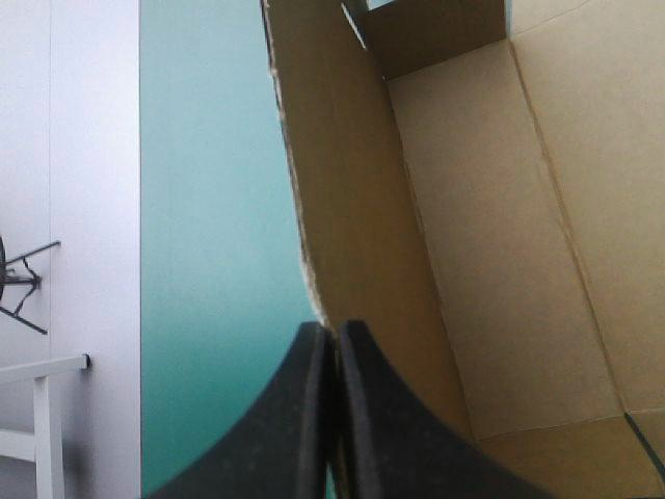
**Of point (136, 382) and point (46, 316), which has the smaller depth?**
point (136, 382)

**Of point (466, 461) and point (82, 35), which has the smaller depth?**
point (466, 461)

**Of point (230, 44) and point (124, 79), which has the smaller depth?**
point (230, 44)

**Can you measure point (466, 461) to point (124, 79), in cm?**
221

